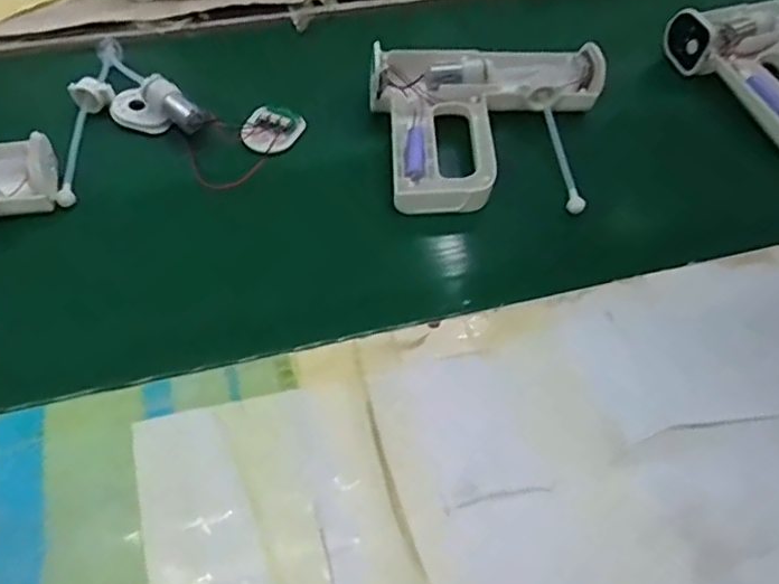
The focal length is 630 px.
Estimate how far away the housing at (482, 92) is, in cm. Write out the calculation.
Endpoints: (369, 89), (603, 89)
Physical size ≈ 20.6 cm
Apparent size = 603 − 369 = 234 px
Depth = focal length × physical size / apparent size = 630 × 20.6 / 234 = 55.5 cm
